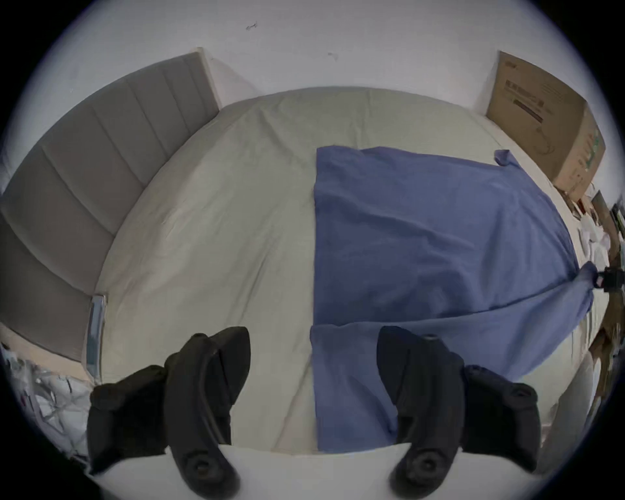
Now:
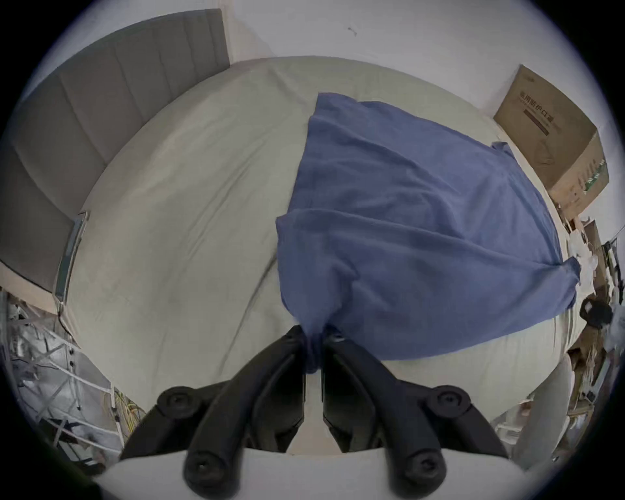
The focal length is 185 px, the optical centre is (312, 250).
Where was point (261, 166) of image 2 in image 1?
[276, 263]
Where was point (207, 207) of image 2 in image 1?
[231, 313]
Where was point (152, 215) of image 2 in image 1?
[176, 316]
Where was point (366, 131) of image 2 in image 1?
[373, 195]
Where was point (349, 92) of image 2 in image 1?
[347, 138]
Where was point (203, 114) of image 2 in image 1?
[202, 184]
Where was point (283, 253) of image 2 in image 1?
[314, 360]
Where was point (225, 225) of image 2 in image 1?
[254, 334]
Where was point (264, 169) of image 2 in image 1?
[280, 267]
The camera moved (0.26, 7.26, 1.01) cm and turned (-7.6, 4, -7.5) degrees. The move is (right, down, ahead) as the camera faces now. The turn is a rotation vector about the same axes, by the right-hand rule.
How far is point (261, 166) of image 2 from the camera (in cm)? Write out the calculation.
Match in image 1: (276, 263)
Lens distortion: too large to triangulate
Depth: about 18.3 cm
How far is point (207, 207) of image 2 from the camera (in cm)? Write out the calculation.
Match in image 1: (231, 313)
Lens distortion: too large to triangulate
Depth: about 16.0 cm
